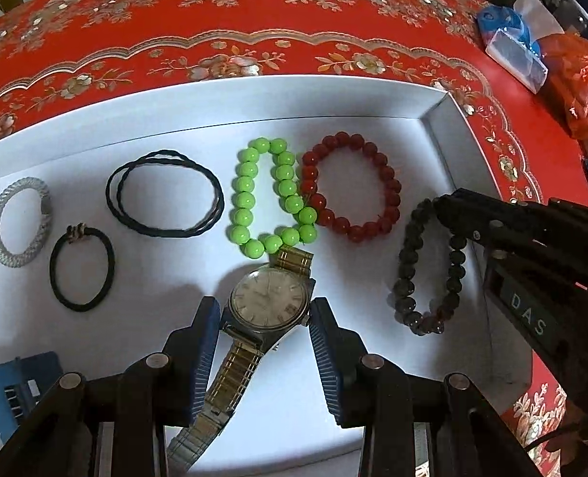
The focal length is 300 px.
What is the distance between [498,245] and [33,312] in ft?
0.803

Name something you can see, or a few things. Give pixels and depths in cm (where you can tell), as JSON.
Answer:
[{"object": "small black hair tie", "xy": [81, 268]}, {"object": "white tray", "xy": [435, 114], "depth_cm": 18.9}, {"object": "wristwatch", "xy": [269, 300], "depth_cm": 12.4}, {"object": "red bead bracelet", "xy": [350, 186]}, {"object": "dark bead bracelet", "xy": [430, 268]}, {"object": "blue block", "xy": [19, 385]}]

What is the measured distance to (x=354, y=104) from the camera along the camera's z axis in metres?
0.174

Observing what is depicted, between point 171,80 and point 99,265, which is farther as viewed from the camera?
point 171,80

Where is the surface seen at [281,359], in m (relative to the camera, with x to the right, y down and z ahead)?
(-0.005, 0.059, 0.136)

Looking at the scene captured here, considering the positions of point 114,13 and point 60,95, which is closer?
point 60,95

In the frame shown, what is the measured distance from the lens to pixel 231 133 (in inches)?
6.46

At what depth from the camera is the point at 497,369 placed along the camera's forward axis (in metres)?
0.154

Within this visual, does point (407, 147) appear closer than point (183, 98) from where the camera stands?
No

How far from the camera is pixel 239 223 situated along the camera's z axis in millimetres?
147

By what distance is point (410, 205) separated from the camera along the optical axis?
0.571 ft

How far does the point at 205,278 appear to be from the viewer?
0.458 ft

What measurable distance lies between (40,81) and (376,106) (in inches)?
10.84

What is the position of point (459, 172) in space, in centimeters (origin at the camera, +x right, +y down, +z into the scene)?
(11.7, -4.5, 18.2)

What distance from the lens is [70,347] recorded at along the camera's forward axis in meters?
0.115

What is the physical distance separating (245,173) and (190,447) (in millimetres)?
145

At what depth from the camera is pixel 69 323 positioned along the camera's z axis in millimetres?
118

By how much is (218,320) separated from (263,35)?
0.713 feet
